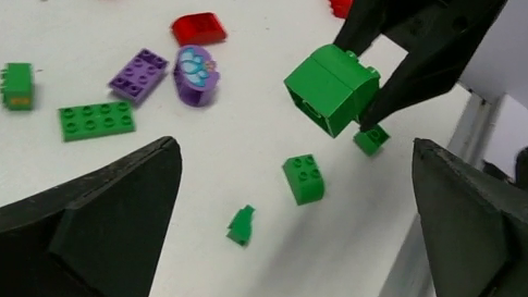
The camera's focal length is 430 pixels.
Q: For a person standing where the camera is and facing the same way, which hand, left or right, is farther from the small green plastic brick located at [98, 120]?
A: Right
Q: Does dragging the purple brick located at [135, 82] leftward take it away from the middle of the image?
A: Yes
